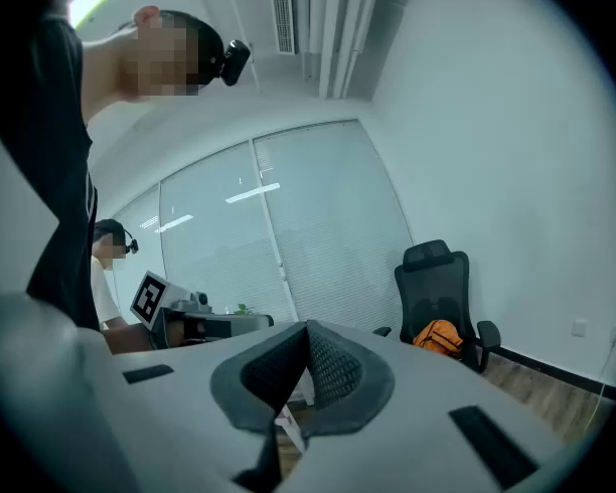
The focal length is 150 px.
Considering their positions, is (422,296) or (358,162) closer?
(422,296)

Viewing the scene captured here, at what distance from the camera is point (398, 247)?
116.0 cm

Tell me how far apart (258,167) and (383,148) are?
1.21 m

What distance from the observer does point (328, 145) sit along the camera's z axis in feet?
4.12

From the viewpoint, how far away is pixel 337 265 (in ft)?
3.73

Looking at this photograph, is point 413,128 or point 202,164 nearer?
point 413,128

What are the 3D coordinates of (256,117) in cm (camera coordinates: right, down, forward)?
(-55.3, -137.1, 127.0)

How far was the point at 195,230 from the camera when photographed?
115.6 cm

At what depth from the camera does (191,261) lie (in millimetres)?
1128

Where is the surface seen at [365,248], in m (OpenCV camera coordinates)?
(0.459, 0.012, 1.156)

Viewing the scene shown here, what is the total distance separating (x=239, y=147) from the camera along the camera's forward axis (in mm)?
1246

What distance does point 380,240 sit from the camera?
1164mm

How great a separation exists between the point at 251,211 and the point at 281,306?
0.78 m

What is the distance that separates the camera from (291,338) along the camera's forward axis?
0.09 meters

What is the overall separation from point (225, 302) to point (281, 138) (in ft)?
5.08

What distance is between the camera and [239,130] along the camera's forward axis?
1254mm

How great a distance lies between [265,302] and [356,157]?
1480 millimetres

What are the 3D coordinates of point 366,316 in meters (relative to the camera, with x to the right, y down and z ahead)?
(0.465, 0.556, 1.096)

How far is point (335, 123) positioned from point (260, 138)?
78.4cm

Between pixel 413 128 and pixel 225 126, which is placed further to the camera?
pixel 225 126

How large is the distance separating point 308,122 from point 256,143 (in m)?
0.56
